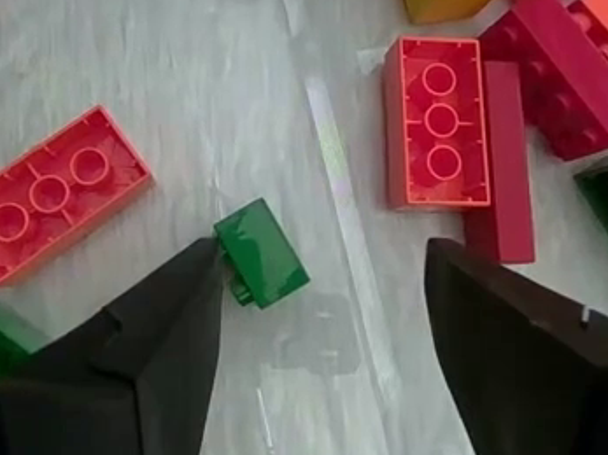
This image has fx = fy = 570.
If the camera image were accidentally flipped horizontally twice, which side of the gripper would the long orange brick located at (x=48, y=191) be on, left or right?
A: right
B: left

B

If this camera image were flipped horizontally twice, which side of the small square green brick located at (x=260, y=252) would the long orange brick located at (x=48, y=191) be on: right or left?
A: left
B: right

A

